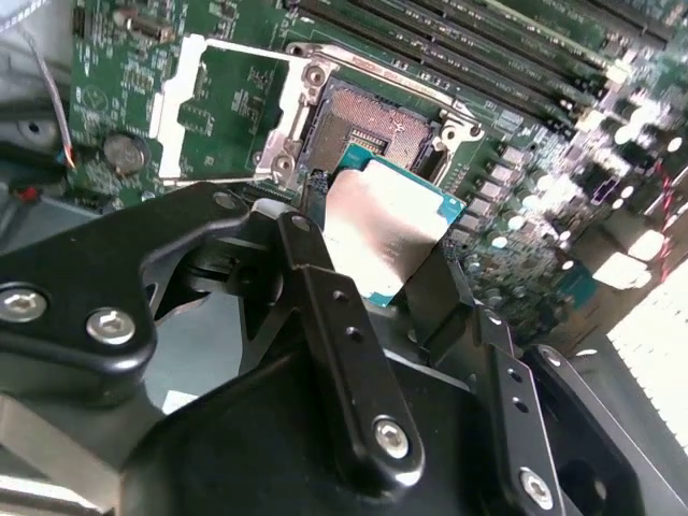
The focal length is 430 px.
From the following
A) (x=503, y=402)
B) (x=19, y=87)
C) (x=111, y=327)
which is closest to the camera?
(x=111, y=327)

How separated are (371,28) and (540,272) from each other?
0.565ft

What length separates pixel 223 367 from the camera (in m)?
0.194

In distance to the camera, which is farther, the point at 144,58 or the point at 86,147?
the point at 86,147

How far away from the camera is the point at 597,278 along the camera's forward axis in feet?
0.744

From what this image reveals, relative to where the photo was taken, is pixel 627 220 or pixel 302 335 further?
pixel 627 220

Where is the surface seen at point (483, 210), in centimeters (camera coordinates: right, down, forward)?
(7.5, -2.4, 22.8)

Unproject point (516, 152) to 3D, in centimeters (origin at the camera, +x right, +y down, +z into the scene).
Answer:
(8.6, -5.1, 21.0)

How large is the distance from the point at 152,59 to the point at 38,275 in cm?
16.9

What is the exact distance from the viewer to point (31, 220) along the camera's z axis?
0.708ft

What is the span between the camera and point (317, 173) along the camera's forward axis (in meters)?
0.143

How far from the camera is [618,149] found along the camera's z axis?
0.215 m

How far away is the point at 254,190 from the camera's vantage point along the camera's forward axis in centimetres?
22.8

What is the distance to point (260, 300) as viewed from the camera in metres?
0.112

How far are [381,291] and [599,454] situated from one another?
8.8 cm

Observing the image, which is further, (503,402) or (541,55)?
(541,55)

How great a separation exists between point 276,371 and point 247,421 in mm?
12

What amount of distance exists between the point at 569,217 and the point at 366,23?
0.152 metres

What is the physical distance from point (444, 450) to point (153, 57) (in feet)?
0.670

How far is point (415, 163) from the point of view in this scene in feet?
0.717

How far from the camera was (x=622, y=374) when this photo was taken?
220 mm

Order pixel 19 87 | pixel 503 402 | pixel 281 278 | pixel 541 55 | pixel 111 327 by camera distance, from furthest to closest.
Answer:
pixel 19 87
pixel 541 55
pixel 281 278
pixel 503 402
pixel 111 327

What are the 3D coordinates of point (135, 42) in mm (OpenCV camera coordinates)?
(-94, -97, 192)
